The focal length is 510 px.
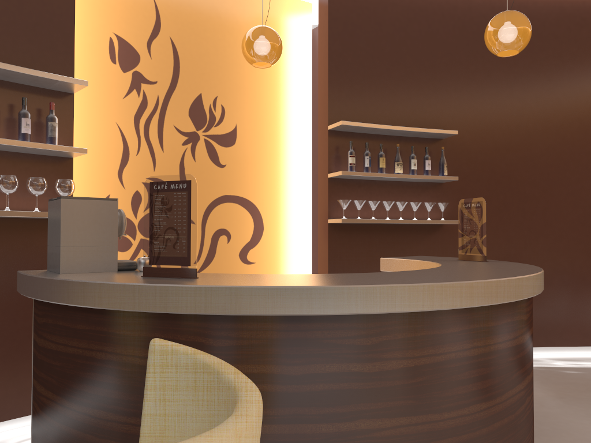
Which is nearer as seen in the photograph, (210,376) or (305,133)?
(210,376)

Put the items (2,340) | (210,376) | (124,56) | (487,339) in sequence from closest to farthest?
1. (210,376)
2. (487,339)
3. (2,340)
4. (124,56)

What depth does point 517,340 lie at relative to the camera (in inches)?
88.2

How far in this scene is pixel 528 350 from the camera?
7.81 feet

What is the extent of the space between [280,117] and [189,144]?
107 centimetres

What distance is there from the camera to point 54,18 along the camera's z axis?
3.45 metres

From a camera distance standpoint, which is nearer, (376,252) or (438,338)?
(438,338)

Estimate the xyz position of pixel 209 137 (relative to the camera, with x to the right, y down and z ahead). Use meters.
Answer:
(-0.82, -0.81, 4.92)

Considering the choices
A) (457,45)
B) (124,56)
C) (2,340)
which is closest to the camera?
(2,340)

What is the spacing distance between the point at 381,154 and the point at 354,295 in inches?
126

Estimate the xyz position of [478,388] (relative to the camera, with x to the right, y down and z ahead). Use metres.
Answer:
(0.72, 0.66, 2.02)

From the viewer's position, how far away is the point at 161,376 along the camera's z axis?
4.00ft

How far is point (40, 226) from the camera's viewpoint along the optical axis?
3.37 meters

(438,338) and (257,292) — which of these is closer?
(257,292)

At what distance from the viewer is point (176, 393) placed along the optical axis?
1.19m

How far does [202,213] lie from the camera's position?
486 centimetres

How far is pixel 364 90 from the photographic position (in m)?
4.91

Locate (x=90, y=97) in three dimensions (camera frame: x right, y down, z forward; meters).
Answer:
(-1.73, -1.05, 4.34)

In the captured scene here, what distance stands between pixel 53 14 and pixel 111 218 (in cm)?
193

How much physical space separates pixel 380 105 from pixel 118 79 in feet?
7.94

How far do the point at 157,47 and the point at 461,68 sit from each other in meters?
3.02

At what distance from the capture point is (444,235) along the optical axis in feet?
16.9

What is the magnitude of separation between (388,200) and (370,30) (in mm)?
1655
